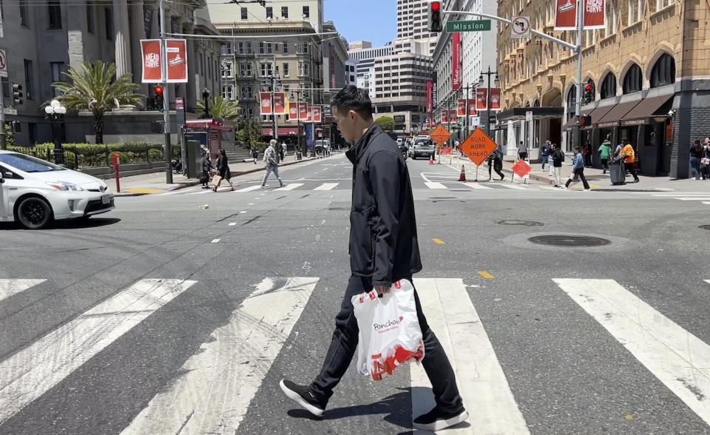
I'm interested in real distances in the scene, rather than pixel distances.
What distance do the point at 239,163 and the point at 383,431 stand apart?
165 feet

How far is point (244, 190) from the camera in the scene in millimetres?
22391

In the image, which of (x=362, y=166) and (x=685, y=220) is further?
(x=685, y=220)

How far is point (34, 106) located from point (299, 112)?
29.9 m

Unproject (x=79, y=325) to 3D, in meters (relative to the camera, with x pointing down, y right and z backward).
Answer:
(0.99, -2.54, -5.68)

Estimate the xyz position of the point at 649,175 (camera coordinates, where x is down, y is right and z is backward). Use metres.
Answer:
(-1.86, 13.15, -27.45)

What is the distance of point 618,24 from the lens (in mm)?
31547

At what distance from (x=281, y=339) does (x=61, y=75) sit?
150 ft

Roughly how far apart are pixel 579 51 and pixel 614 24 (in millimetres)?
8200

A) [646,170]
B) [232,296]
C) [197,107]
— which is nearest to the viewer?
[232,296]

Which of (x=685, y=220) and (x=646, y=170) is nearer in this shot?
(x=685, y=220)

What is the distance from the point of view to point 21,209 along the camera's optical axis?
1202 cm

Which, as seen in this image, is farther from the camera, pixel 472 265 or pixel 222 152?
pixel 222 152

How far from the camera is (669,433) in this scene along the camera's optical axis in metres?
3.50

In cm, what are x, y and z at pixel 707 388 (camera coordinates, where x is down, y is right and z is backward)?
(115, 236, -412)

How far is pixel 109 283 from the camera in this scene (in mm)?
7336

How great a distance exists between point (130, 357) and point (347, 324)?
2179mm

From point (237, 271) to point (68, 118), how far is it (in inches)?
1620

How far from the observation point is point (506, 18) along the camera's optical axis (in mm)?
62281

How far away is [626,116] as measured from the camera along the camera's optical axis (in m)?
27.8

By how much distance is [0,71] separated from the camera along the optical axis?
64.6ft

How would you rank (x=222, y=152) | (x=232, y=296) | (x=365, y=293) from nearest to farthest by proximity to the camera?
(x=365, y=293)
(x=232, y=296)
(x=222, y=152)

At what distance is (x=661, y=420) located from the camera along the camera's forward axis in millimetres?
3660
